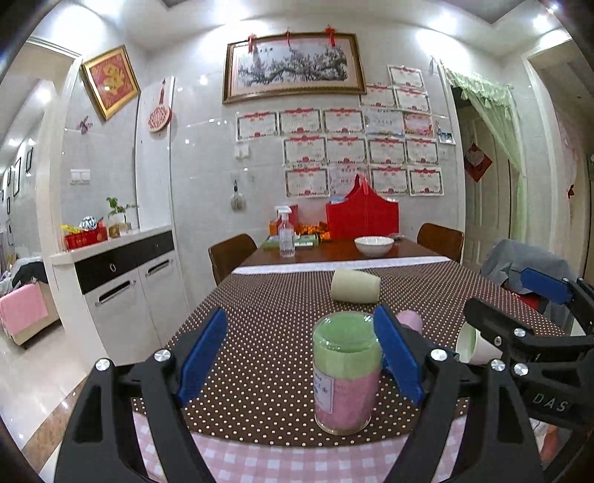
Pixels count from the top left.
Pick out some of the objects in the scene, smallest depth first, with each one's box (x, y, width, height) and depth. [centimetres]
white cup: [455, 322, 47, 43], 26.2 cm
beige cup: [331, 269, 50, 35], 49.0 cm
white cabinet: [84, 269, 77, 96], 86.7 cm
white bowl: [354, 236, 40, 21], 86.8 cm
brown wooden chair: [209, 234, 48, 52], 96.5 cm
clear spray bottle: [277, 206, 18, 51], 97.8 cm
green potted plant: [106, 197, 32, 34], 99.5 cm
brown wooden chair: [417, 223, 47, 40], 100.3 cm
framed tree painting: [223, 32, 143, 72], 118.2 cm
red basket: [326, 174, 73, 66], 121.3 cm
white cabinet: [138, 251, 51, 95], 128.7 cm

